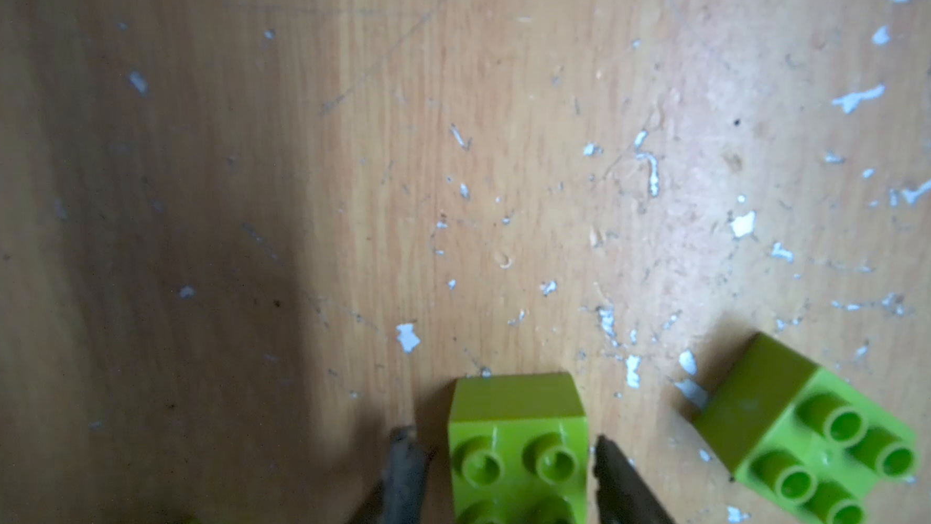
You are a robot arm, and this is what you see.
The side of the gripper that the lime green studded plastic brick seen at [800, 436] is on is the right.
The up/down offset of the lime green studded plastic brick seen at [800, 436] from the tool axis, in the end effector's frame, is 0.6 inches up.
